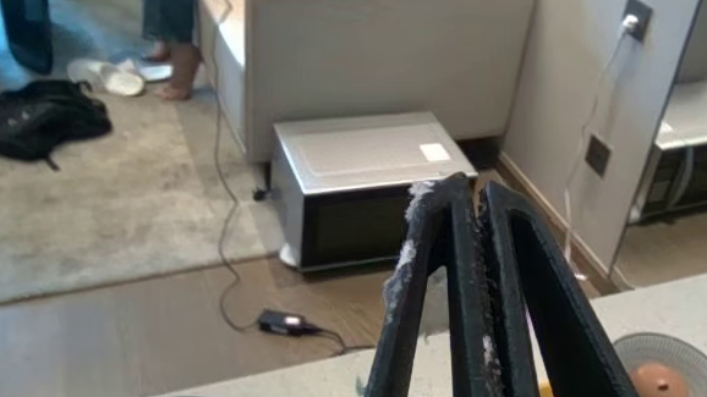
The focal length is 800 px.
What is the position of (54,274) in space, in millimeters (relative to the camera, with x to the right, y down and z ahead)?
(-784, 201, 2119)

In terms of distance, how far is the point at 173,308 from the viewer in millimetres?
2057

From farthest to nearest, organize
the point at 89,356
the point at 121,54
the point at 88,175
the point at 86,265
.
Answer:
1. the point at 121,54
2. the point at 88,175
3. the point at 86,265
4. the point at 89,356

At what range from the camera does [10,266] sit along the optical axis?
2.121 meters

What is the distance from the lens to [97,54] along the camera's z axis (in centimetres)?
303.5

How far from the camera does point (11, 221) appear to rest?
2.266 m

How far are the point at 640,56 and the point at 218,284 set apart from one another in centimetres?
124.1

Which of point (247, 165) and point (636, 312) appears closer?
point (636, 312)

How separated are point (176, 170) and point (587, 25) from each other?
1.321m

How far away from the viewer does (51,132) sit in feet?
8.473

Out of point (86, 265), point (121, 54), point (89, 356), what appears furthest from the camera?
point (121, 54)

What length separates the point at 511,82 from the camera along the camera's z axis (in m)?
2.475

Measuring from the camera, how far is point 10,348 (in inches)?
74.96

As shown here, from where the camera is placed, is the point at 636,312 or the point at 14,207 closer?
the point at 636,312

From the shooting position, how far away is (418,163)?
214.0 centimetres

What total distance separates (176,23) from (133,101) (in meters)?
0.324

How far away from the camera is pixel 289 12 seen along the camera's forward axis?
2.091 m

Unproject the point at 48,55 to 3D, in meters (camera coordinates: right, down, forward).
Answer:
(-1.092, -0.512, 2.932)

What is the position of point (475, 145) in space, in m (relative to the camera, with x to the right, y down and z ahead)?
(0.421, -0.181, 2.711)

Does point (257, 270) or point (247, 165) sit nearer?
point (257, 270)

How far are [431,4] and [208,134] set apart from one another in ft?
3.043

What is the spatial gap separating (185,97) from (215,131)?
252 millimetres

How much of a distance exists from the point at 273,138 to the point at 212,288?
0.463m
